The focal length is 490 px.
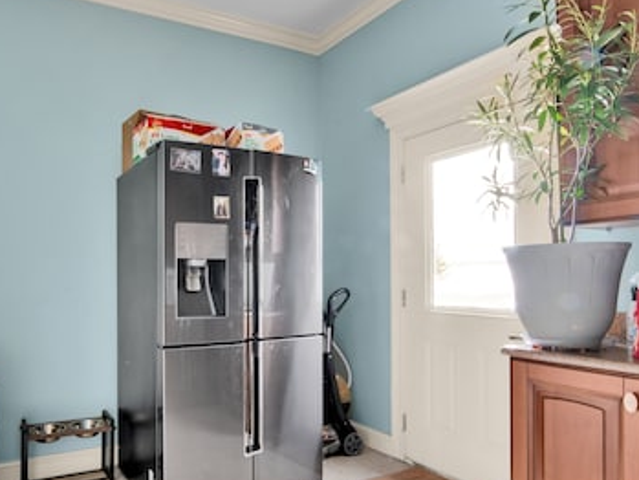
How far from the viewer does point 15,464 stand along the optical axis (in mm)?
2383

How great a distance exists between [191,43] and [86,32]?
26.9 inches

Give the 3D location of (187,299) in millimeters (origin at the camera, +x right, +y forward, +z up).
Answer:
(-645, 2244, -289)

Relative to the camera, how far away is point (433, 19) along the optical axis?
307cm

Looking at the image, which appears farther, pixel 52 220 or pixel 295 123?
pixel 295 123

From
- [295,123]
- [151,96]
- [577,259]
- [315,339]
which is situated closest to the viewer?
[577,259]

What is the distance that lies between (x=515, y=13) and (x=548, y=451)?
199cm

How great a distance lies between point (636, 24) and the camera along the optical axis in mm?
1829

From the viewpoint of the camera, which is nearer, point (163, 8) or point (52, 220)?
point (52, 220)

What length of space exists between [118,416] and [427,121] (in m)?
2.53

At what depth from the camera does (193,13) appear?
10.7 ft

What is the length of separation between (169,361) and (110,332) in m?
0.89

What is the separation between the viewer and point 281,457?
2.39 m

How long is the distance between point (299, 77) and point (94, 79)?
5.14 feet

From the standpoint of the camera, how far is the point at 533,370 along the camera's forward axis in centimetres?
181

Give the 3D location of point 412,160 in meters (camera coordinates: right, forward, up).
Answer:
(0.52, 3.12, 0.46)

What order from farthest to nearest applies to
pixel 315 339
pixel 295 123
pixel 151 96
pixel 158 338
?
pixel 295 123 → pixel 151 96 → pixel 315 339 → pixel 158 338

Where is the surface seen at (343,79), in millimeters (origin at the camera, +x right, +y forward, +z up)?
(128, 3727, 1144)

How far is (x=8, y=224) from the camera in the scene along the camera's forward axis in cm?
250

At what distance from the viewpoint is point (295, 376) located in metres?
2.50

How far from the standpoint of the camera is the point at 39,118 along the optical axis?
8.70 feet

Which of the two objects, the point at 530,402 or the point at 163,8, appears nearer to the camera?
the point at 530,402

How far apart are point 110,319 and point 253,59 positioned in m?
2.10
